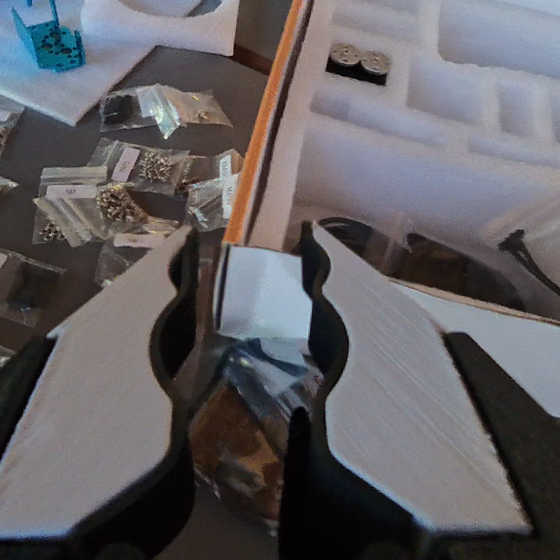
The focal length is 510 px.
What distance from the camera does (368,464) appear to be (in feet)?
0.232

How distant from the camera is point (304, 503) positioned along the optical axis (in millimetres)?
228

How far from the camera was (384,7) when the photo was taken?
0.366 metres

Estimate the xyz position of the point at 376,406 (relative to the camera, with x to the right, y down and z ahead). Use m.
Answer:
(0.014, 0.020, 0.080)

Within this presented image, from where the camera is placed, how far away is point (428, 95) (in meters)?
0.325

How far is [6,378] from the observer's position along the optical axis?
8.2 centimetres

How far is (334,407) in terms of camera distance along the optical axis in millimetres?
79

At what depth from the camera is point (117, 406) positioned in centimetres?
7.7

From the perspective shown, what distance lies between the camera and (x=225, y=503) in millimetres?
224

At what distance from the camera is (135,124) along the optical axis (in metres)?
0.358
